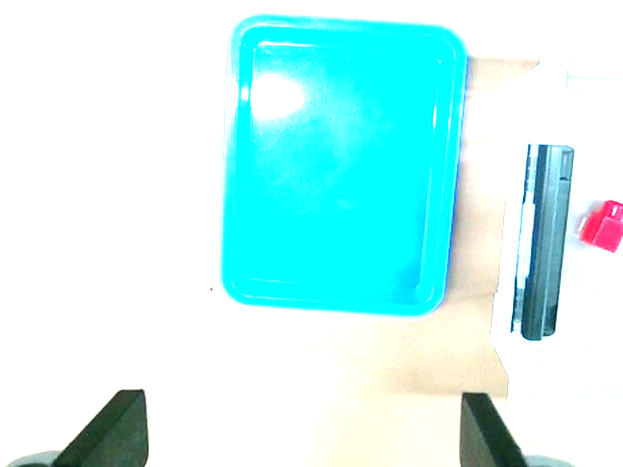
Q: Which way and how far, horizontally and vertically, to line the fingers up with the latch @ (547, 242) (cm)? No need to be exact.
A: 20 to the right and 2 up
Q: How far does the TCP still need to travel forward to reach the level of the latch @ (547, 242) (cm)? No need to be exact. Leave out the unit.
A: 31
